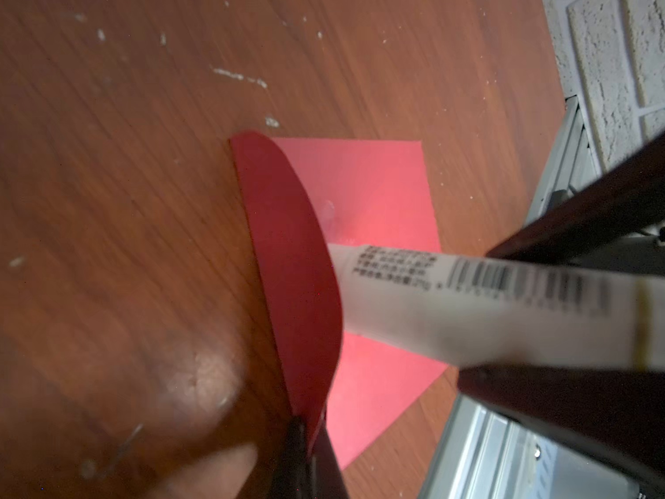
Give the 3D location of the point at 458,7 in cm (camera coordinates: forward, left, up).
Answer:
(20.1, -8.1, 14.7)

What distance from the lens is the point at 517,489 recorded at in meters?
0.205

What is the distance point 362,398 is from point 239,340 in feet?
0.192

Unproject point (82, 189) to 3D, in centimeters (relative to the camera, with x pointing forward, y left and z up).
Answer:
(6.3, 5.7, 1.3)

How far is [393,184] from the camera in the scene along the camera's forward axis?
0.140 m

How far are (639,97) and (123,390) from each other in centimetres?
69.1

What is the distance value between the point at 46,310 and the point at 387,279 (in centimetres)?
7.6

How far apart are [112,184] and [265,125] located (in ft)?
0.158

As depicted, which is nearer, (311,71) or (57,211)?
(57,211)

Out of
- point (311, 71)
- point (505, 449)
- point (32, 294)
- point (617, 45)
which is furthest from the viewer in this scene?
point (617, 45)

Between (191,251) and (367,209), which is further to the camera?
(367,209)

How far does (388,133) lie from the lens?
0.460ft

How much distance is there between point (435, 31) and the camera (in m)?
0.177

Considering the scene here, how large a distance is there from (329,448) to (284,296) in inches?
1.53

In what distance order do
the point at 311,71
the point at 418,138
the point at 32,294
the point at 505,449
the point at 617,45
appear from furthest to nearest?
the point at 617,45 → the point at 505,449 → the point at 418,138 → the point at 311,71 → the point at 32,294

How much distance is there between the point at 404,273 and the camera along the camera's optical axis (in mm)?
75

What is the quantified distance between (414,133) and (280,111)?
0.081 meters

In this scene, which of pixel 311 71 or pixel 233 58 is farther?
pixel 311 71

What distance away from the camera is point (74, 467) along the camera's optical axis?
58 mm

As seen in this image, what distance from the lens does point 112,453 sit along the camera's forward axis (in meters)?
0.062

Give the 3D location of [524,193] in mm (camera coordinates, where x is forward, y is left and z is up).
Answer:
(274, -167, 46)

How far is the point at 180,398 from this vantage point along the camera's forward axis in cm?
7.2

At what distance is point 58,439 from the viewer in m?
0.056
